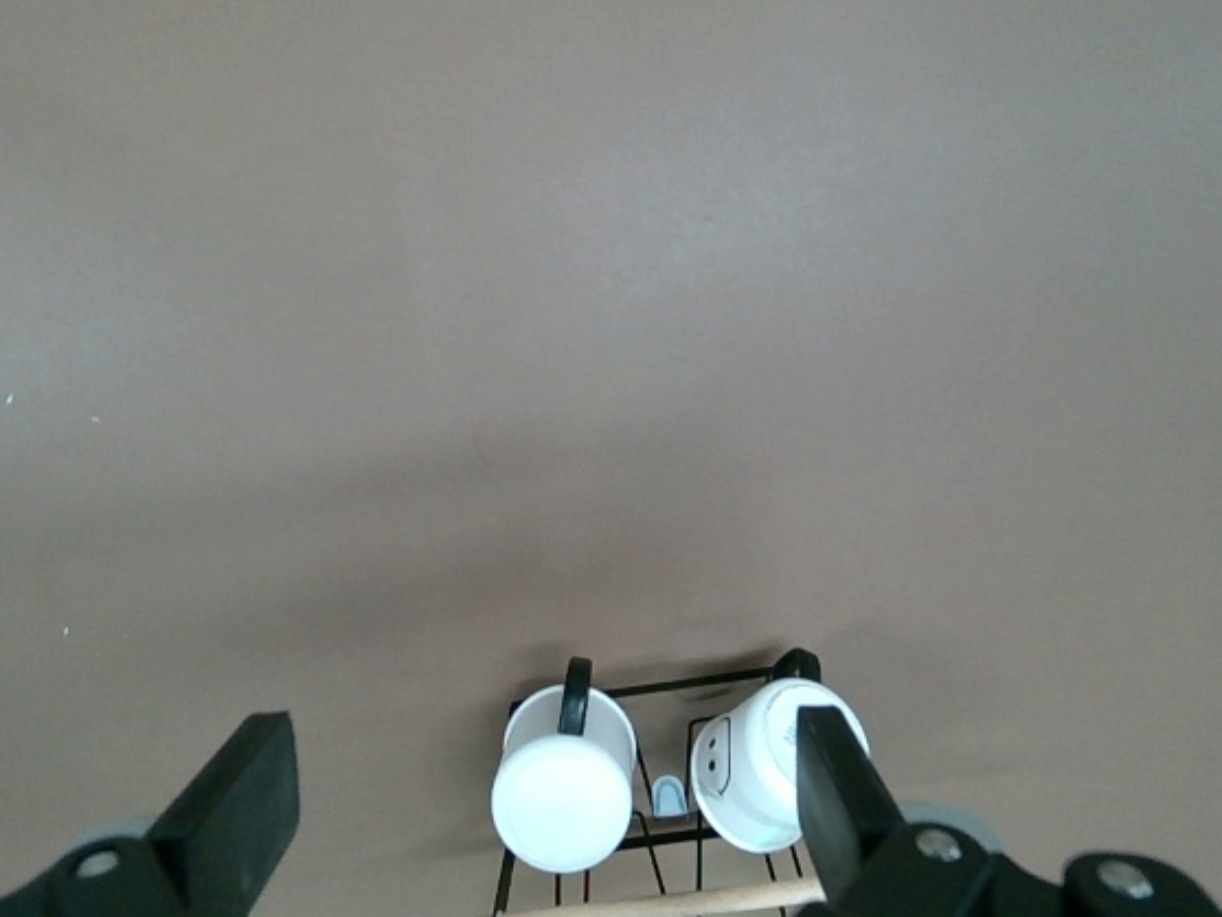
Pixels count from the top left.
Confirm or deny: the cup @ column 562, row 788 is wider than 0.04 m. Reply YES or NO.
YES
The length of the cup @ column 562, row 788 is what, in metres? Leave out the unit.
0.130
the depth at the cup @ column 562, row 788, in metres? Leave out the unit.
0.520
